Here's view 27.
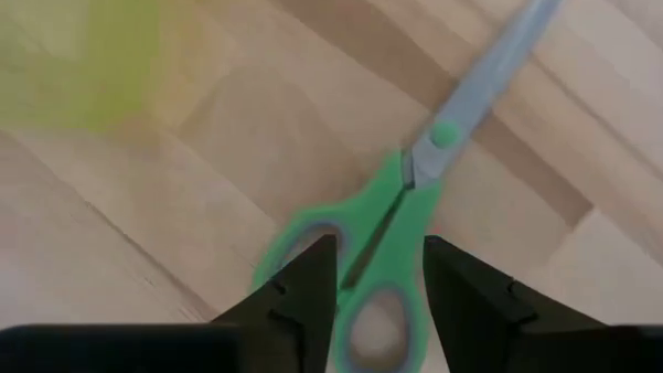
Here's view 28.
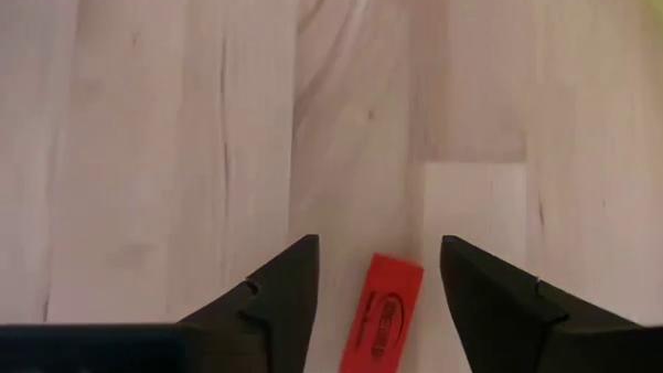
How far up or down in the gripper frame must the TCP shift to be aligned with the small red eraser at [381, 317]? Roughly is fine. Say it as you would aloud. down by thirty-three millimetres
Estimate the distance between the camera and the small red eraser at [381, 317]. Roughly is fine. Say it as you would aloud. one hundred twenty-eight millimetres
